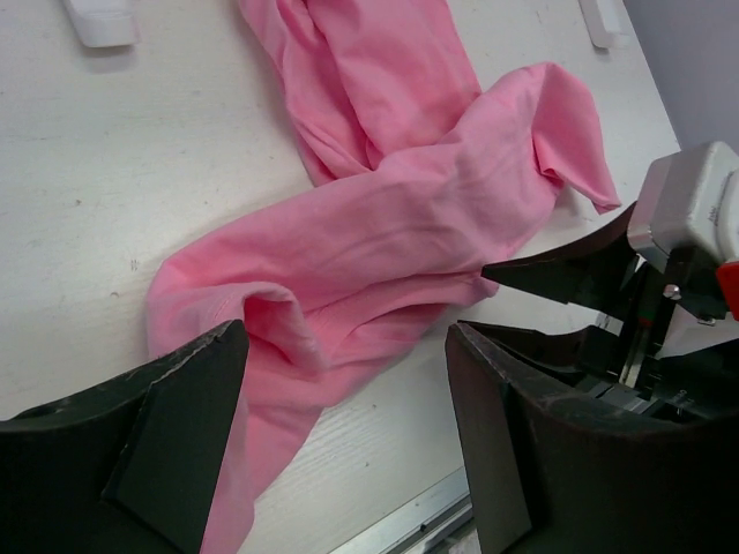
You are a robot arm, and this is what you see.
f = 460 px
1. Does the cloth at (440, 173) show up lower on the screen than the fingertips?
No
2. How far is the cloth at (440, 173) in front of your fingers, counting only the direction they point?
~13.1 cm
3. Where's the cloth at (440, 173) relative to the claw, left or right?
Right
